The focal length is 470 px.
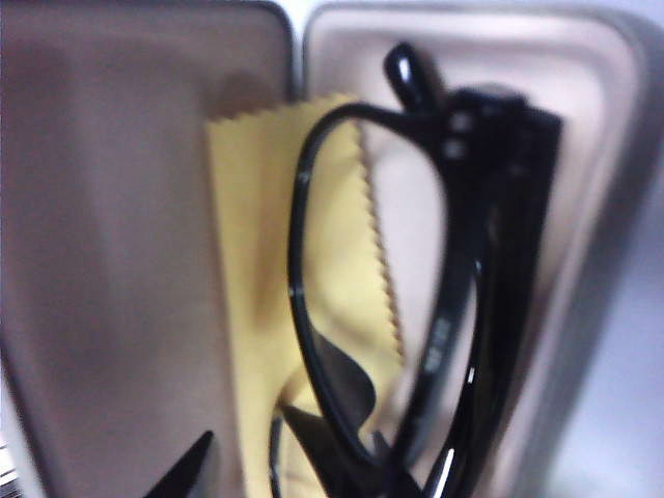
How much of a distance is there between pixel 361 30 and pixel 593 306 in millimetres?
69

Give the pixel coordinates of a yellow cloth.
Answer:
(260, 239)

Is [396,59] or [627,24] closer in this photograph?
[627,24]

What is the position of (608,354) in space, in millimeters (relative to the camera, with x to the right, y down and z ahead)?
(45, 18, 78)

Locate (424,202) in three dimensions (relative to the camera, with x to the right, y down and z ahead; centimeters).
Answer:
(1.8, -0.9, 9.8)

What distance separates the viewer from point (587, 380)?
8.2 centimetres

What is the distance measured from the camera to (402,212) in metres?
0.103

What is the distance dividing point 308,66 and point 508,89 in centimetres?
5.4

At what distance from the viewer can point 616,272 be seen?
73 mm

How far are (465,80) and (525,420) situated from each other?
0.220ft

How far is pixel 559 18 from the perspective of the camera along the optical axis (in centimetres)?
6.8

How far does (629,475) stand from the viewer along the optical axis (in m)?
0.082

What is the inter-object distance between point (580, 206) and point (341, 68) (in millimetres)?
58

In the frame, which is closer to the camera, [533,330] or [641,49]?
[641,49]

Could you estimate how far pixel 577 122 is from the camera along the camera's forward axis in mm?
71

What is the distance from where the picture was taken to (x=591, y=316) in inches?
3.09

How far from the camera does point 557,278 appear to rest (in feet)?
0.268
